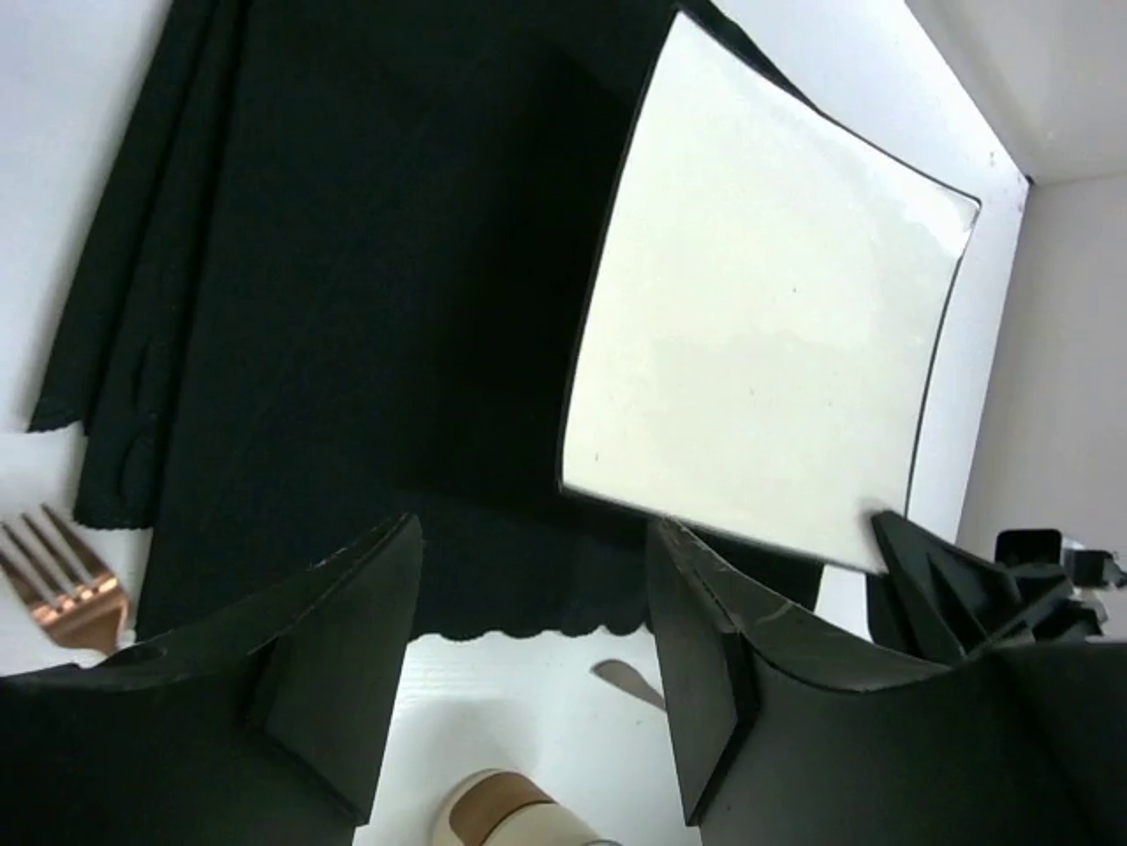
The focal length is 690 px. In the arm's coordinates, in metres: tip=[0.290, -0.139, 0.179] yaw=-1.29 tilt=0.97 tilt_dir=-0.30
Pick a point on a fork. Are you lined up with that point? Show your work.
Fork: at (80, 608)
Where the gripper would land if lowered vertically: (295, 430)
Error right in the picture ≈ -0.078 m
Error up in the picture ≈ -0.059 m
Picture right, in the arm's axes = (cos(yaw), sin(yaw)) = (cos(-1.29), sin(-1.29)) = (0.277, -0.961)
Picture up, in the arm's axes = (-sin(yaw), cos(yaw)) = (0.961, 0.277)
Move = error right × picture right + error up × picture up = -0.078 × (0.277, -0.961) + (-0.059) × (0.961, 0.277) = (-0.078, 0.059) m
Target = tip + move = (0.290, -0.139) + (-0.078, 0.059) = (0.212, -0.080) m
Distance to move = √((-0.078)² + 0.059²) = 0.098 m
Lined up (within 0.02 m)? 0.098 ≥ 0.02, so no
